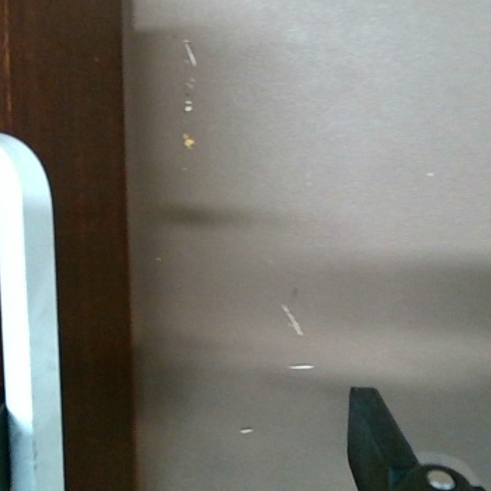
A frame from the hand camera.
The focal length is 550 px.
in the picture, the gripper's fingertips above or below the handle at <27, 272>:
below
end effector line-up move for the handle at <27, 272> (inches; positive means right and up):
(-1.5, 1.8)
